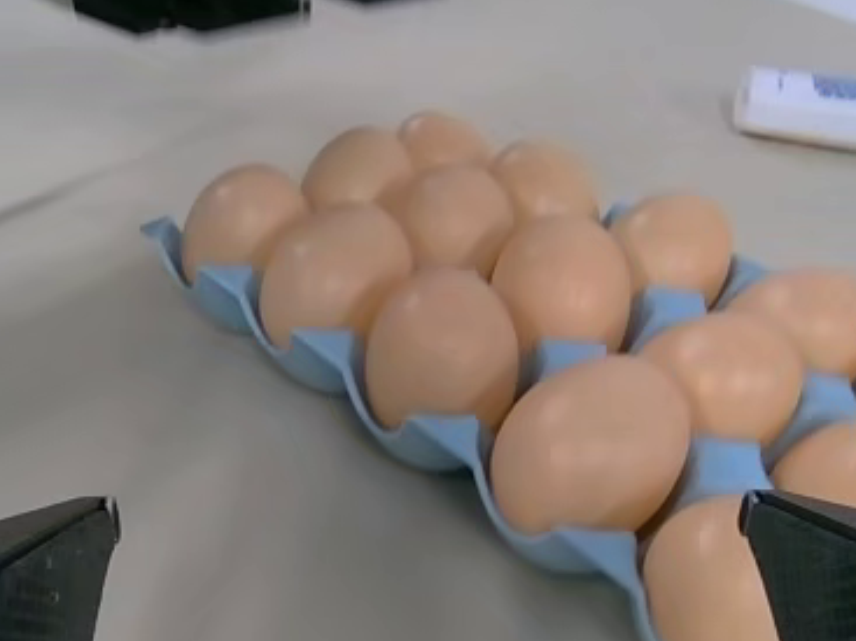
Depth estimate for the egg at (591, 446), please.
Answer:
214 mm.
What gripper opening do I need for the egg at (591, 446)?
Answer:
46 mm.
